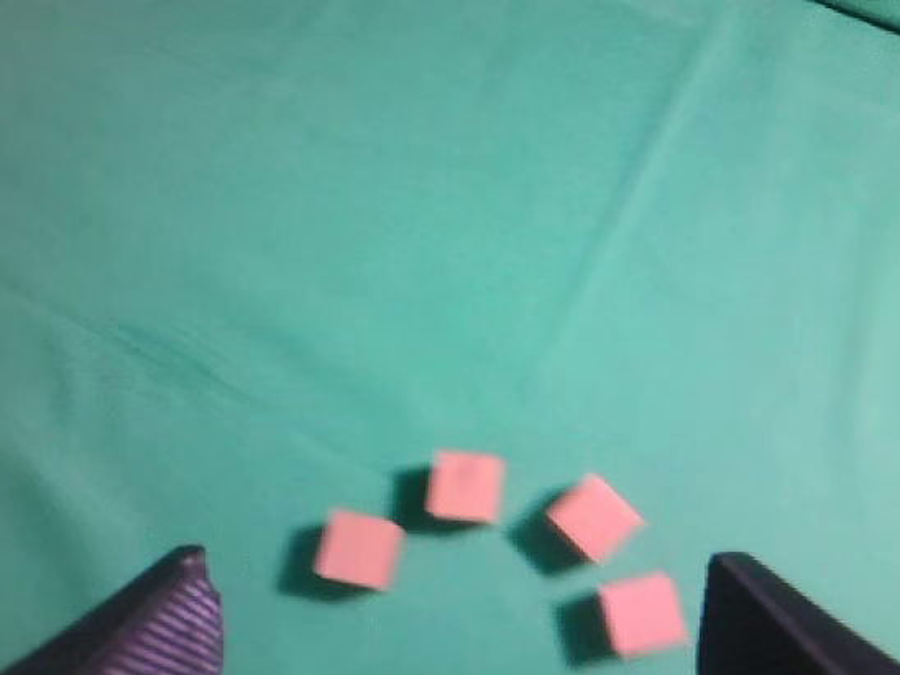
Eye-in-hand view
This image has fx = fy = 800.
The width of the cubes at pixel column 468, row 486 is 33 mm.
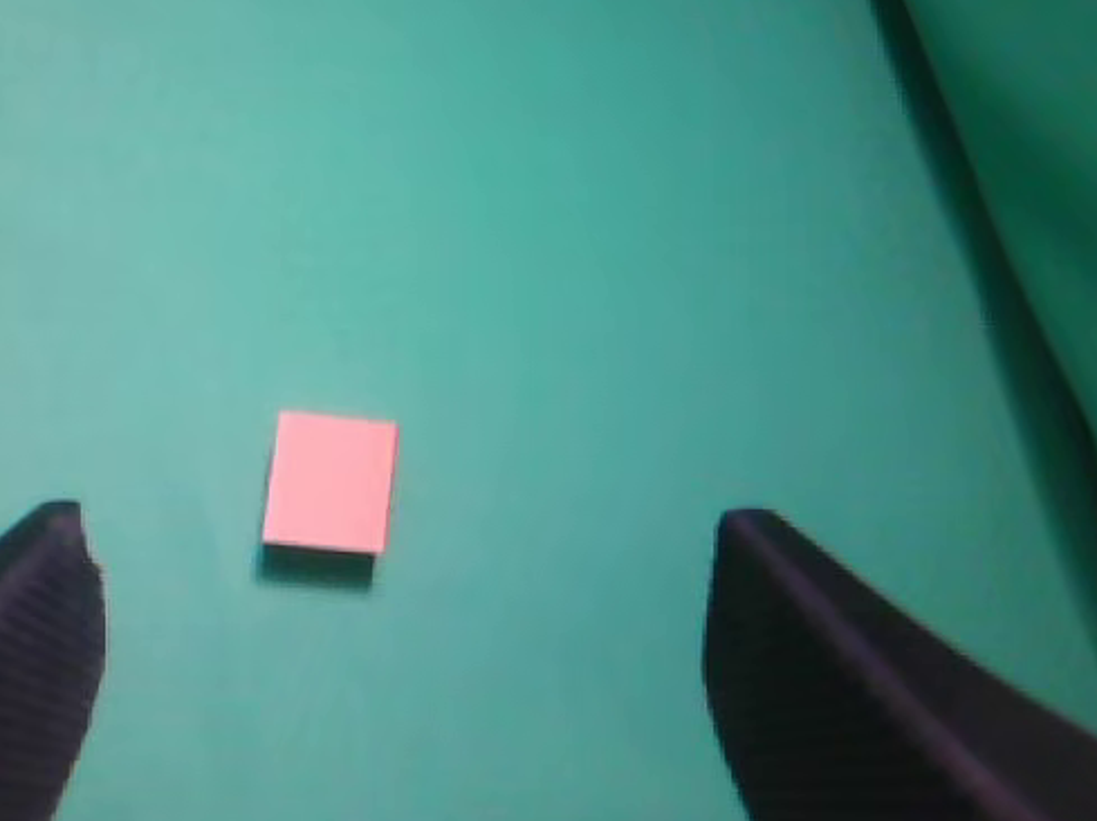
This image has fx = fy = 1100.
The width of the single cube at pixel column 330, row 483 is 29 mm.
